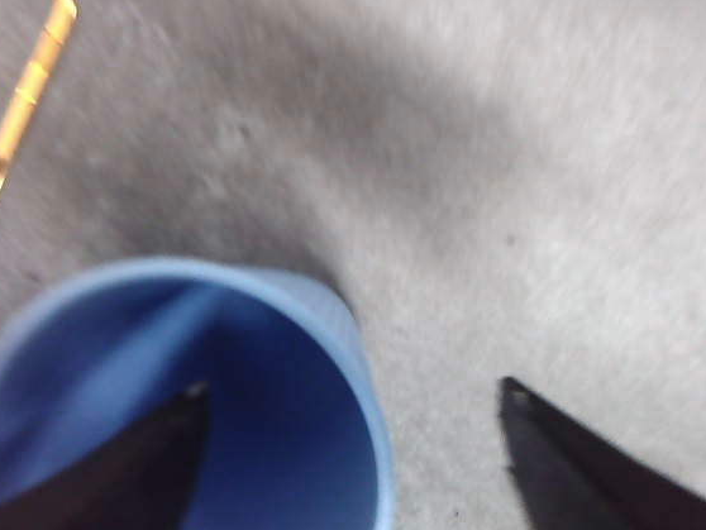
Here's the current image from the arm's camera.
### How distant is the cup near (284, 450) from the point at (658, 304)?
13.7 cm.

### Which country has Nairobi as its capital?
Kenya

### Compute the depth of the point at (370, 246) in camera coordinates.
21.0 cm.

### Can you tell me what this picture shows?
A close, blurry view of an open blue cup-like container between dark gripper fingers, with a thin golden stick on a mottled grey surface.

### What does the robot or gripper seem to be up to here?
Probably grasping or releasing a blue cup

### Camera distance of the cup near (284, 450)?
17.0 cm.

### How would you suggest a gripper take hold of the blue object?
Gently pinch its rim

